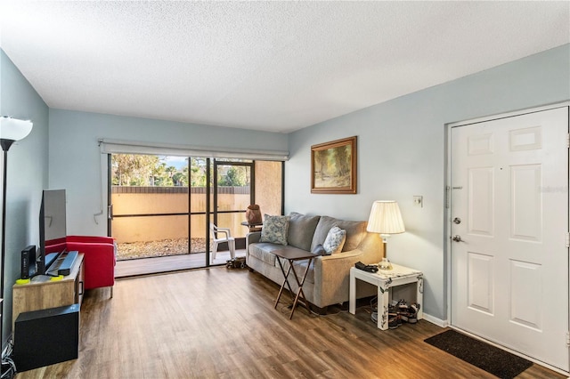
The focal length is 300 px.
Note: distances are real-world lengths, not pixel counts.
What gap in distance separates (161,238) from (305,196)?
2853 millimetres

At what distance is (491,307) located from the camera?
275cm

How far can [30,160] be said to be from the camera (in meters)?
3.16

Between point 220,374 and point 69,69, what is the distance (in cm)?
293

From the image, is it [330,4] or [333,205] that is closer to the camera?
[330,4]

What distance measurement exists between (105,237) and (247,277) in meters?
2.14

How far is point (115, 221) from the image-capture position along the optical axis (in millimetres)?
5316

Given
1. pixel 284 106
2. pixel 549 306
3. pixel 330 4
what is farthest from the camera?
pixel 284 106

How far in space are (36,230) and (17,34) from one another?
2097 mm

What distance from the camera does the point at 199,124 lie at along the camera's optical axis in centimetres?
509

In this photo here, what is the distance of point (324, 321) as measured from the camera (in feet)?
10.4

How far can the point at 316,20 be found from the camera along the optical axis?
194 centimetres

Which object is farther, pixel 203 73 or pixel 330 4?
pixel 203 73

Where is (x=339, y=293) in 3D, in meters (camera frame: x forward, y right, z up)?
(3.40, 0.61, -1.16)

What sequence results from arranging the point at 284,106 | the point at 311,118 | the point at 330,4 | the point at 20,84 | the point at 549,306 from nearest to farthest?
the point at 330,4 < the point at 549,306 < the point at 20,84 < the point at 284,106 < the point at 311,118

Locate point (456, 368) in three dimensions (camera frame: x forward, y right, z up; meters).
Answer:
(2.33, 1.31, -1.38)

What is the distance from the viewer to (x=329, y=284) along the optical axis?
3311 mm

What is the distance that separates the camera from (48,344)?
2365 mm

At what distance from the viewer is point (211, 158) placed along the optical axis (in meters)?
5.39

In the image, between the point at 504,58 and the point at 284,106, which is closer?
the point at 504,58

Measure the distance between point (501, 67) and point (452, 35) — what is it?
874mm

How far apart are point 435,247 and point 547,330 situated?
1.04 m

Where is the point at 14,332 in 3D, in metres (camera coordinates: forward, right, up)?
(2.27, -2.02, -1.07)
